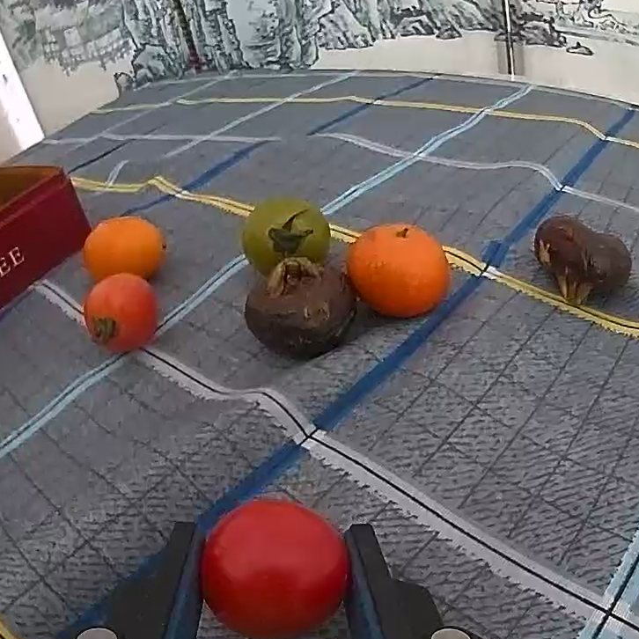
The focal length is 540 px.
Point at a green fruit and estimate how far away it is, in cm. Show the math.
Location: (284, 227)
Edges: (241, 242), (327, 224)
Size in pixels = √((327 - 241)² + (242 - 224)²) = 88 px
Real size ≈ 3.7 cm
Depth = focal length · real size / size in pixels = 540 · 3.7 / 88 = 22.7 cm
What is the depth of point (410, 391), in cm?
17.1
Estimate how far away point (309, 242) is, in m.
0.21
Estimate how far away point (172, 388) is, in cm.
20.1
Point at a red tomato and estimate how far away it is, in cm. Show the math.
Location: (275, 569)
Edges: (201, 569), (348, 569)
Size in pixels = 348 - 201 = 147 px
Real size ≈ 2.9 cm
Depth = focal length · real size / size in pixels = 540 · 2.9 / 147 = 10.7 cm
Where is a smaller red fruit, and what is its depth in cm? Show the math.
Location: (118, 311)
Edges: (120, 273), (120, 351)
Size in pixels = 351 - 273 = 78 px
Real size ≈ 3.2 cm
Depth = focal length · real size / size in pixels = 540 · 3.2 / 78 = 22.2 cm
